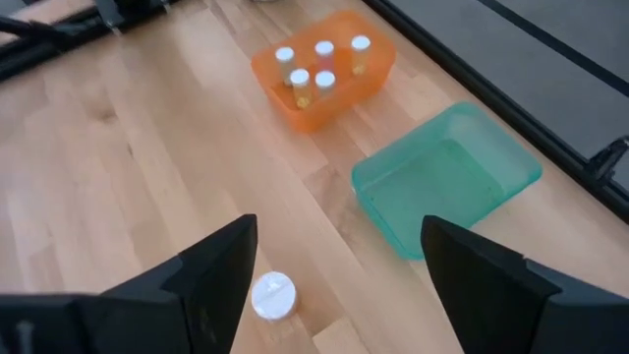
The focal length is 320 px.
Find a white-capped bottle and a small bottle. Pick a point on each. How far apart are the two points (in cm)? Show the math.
White-capped bottle: at (285, 53), depth ≈ 47.4 cm
Small bottle: at (361, 43), depth ≈ 46.9 cm
Offset in the image plane ≈ 11.2 cm
Depth offset = 47.4 - 46.9 = 0.5 cm
Total distance = √(offset in the image plane² + depth offset²) = √(11.2² + 0.5²) = 11.2 cm
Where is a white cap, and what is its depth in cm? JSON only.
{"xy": [273, 293], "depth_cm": 32.0}
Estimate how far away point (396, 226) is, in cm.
40.7
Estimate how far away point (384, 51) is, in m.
0.474
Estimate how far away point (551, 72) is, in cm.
153.9
